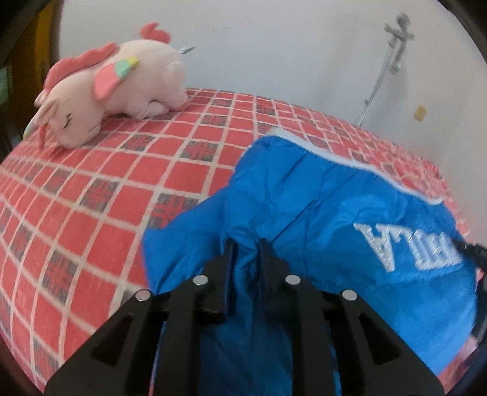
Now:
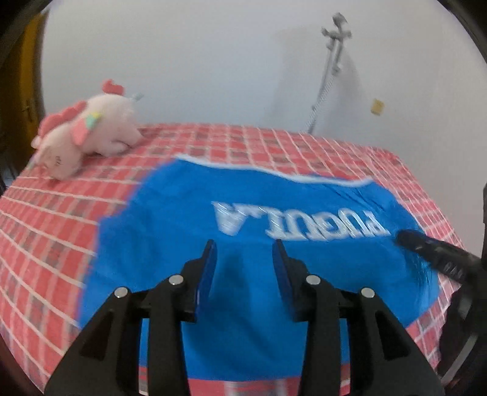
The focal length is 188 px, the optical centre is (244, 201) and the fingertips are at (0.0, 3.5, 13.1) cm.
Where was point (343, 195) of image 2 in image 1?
[432, 215]
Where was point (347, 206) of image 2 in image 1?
[437, 229]
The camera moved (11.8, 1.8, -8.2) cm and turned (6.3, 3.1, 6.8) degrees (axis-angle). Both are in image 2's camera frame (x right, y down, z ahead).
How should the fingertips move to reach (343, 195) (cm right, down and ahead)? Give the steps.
In image 1: (432, 215)
Lens distortion: too large to triangulate
Depth ~ 26.1 cm
Right of the camera ~ 15.3 cm
Down from the camera ~ -0.9 cm
From the fingertips = (right, down, depth) - fingertips = (15.3, -0.9, 26.1) - (0.0, 3.5, 13.1) = (15.3, -4.4, 13.0) cm
Would closing now pinch that exact spot? no
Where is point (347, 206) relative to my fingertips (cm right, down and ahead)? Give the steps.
In image 1: (437, 229)
Lens distortion: too large to triangulate
Depth ~ 24.0 cm
Right of the camera ~ 14.7 cm
Down from the camera ~ 0.8 cm
From the fingertips = (right, down, depth) - fingertips = (14.7, 0.8, 24.0) - (0.0, 3.5, 13.1) = (14.7, -2.7, 10.9) cm
Would closing now pinch that exact spot? no
